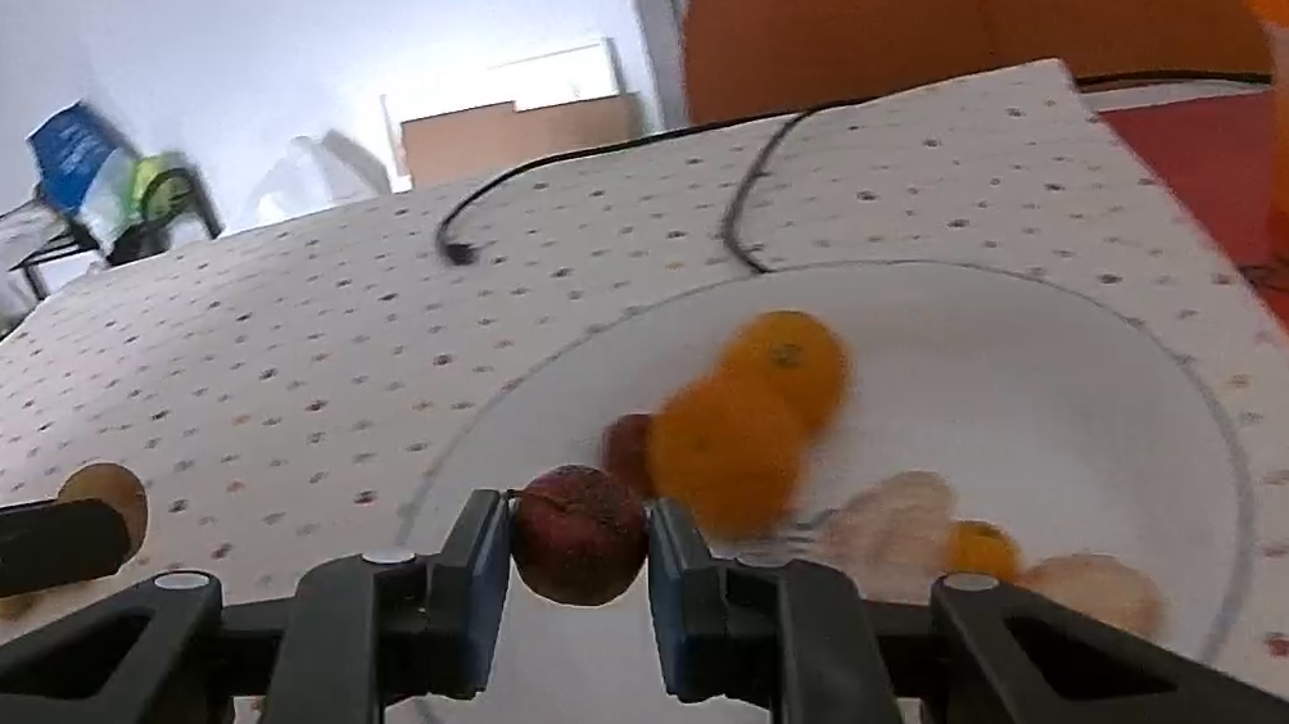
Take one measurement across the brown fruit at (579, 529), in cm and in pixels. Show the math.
Real size ≈ 2.0 cm
Endpoints: (579, 466), (579, 605)
Size in the image = 605 - 466 = 139 px
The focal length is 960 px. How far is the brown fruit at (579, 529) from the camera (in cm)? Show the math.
Distance from the camera = focal length × real size / size in the image = 960 × 2.0 / 139 = 13.8 cm
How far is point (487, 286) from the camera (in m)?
0.441
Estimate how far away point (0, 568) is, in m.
0.154
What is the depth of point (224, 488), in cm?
34.5
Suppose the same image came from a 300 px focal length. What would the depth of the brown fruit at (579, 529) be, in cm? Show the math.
Distance from the camera = focal length × real size / size in the image = 300 × 2.0 / 139 = 4.3 cm
